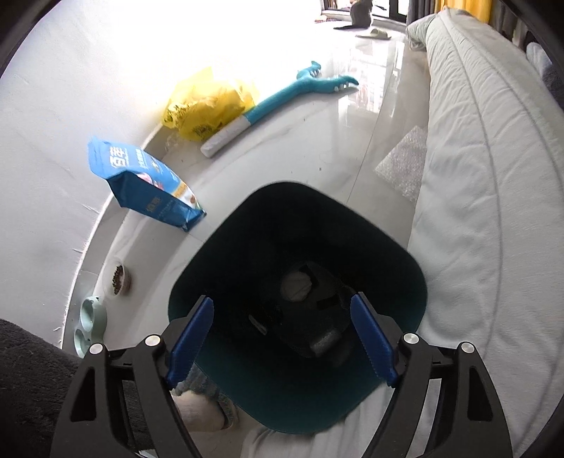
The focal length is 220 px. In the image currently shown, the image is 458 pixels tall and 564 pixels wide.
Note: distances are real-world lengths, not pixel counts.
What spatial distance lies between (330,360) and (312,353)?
41 millimetres

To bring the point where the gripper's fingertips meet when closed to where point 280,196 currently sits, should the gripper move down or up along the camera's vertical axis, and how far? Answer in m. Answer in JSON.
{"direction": "up", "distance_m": 0.081}

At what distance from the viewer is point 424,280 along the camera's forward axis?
0.16 meters

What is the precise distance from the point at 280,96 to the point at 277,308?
680 mm

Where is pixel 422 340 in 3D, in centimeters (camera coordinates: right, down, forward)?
(5.6, 4.1, 6.6)

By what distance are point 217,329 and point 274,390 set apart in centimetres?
11.8

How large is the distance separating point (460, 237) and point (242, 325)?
347mm

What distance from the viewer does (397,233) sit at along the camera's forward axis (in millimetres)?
456

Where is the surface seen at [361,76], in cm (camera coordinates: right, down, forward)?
(33.5, -67.9, 68.3)

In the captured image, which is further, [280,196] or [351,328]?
[351,328]

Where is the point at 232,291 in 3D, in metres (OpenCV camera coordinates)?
(-0.078, 0.086, 0.332)

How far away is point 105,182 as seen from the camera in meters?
0.55

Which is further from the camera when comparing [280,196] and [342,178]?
[342,178]

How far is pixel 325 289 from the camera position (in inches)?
16.73

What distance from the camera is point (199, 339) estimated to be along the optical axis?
0.09 m

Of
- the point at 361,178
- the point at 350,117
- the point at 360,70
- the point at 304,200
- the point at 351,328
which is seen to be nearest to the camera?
the point at 304,200

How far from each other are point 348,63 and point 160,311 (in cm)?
123.9

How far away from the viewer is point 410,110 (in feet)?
1.89

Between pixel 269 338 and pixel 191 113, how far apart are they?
667mm

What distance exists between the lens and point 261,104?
2.098 ft

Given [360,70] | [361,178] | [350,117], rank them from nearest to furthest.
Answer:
[361,178]
[350,117]
[360,70]

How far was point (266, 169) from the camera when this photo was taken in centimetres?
58.8

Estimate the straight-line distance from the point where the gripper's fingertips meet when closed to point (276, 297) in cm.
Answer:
31.8

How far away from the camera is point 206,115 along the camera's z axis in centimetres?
58.5

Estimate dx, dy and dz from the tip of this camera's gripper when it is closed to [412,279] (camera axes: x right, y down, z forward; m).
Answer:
(0.119, 0.002, 0.042)

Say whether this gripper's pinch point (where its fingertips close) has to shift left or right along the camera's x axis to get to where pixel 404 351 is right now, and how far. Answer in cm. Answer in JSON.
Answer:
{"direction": "right", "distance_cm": 4.6}

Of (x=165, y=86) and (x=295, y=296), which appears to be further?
(x=165, y=86)
